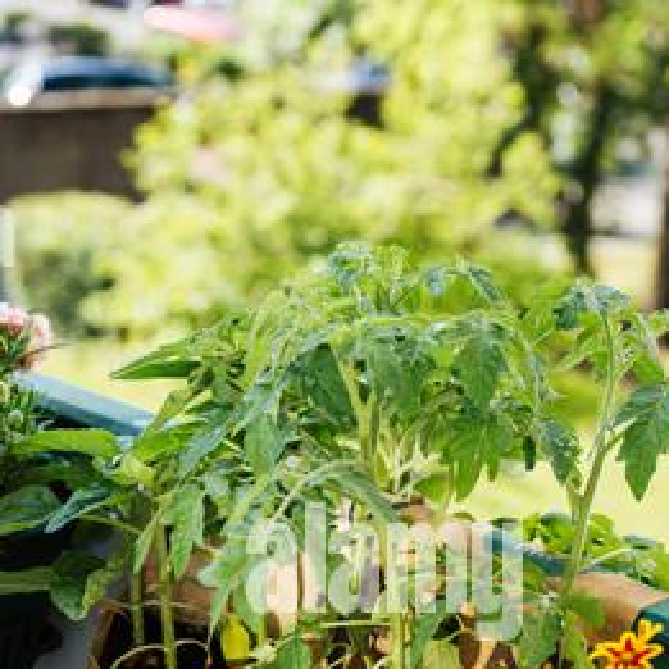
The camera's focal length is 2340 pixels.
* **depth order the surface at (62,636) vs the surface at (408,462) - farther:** The surface at (62,636).
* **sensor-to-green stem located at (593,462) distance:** 169 centimetres.
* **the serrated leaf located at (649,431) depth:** 164 centimetres.
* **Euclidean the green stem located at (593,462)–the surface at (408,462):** 14 centimetres.
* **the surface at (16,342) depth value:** 194 centimetres.
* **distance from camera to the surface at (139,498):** 184 centimetres.
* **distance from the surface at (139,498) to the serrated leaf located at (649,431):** 43 centimetres.
